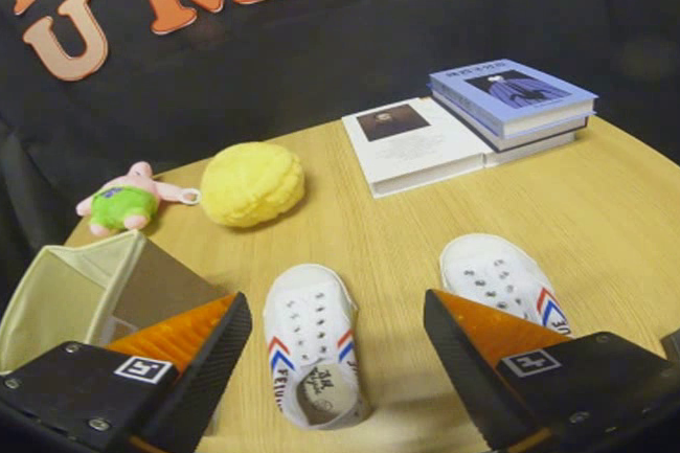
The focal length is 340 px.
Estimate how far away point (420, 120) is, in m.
0.560
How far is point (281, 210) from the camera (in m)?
0.458
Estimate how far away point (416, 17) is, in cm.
69.2
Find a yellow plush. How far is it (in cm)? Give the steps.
Pixel: (253, 186)
Endpoints: (201, 185), (303, 185)
Size in the image = 303 − 201 = 102 px
Physical size ≈ 13.9 cm
Distance = focal length × physical size / size in the image = 340 × 13.9 / 102 = 46.3 cm
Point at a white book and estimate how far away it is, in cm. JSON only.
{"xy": [415, 148], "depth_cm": 48.7}
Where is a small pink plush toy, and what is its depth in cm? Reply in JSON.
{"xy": [122, 205], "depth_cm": 50.7}
